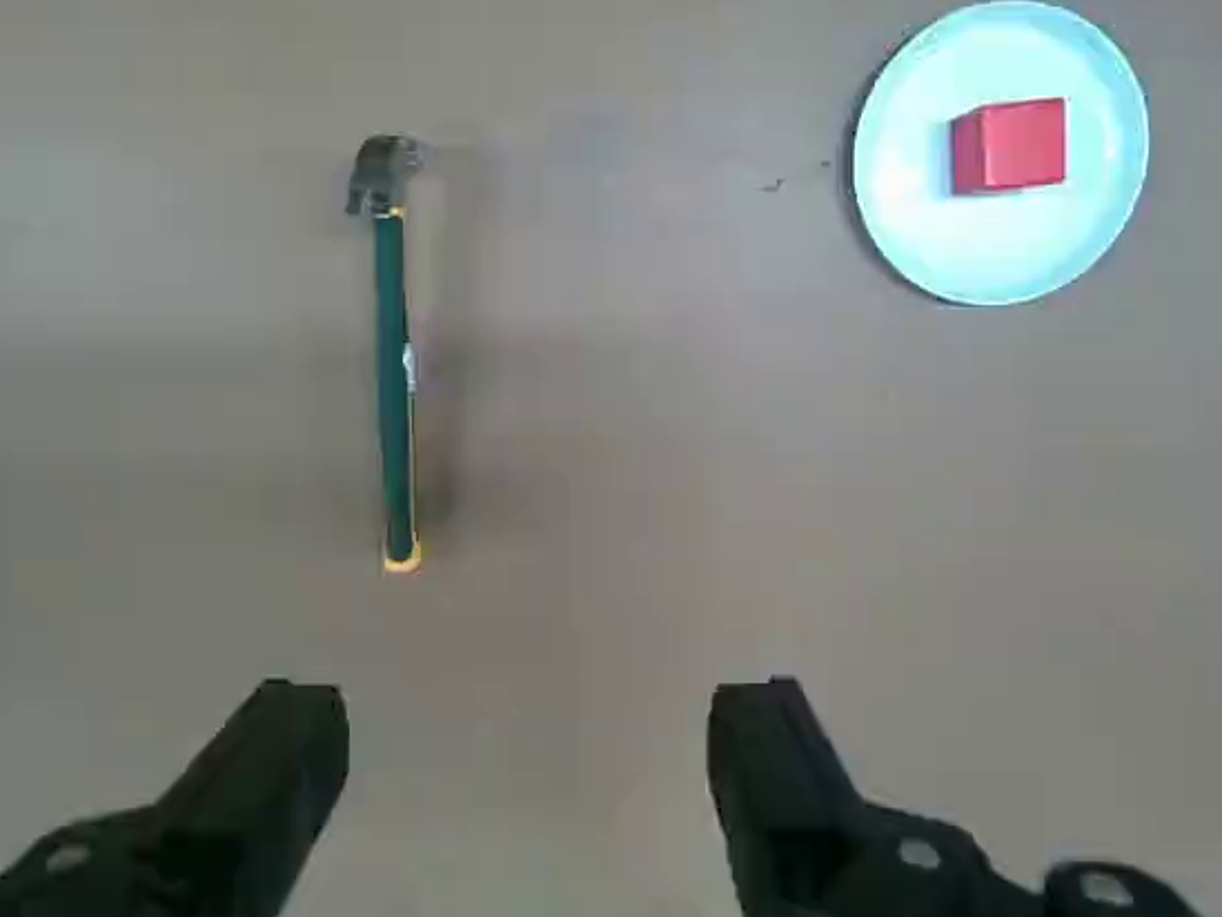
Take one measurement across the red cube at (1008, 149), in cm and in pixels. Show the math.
True size ≈ 4.9 cm
Edge pixels: (1003, 103), (1013, 187)
Size in pixels = sqrt((1013 - 1003)^2 + (187 - 103)^2) = 85 px
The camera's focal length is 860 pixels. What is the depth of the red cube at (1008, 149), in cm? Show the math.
Depth = focal length * true size / size in pixels = 860 * 4.9 / 85 = 49.6 cm
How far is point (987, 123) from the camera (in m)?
0.510
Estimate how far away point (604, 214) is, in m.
0.567
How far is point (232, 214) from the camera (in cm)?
57.0
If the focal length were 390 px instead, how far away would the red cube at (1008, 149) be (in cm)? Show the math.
Depth = focal length * true size / size in pixels = 390 * 4.9 / 85 = 22.5 cm
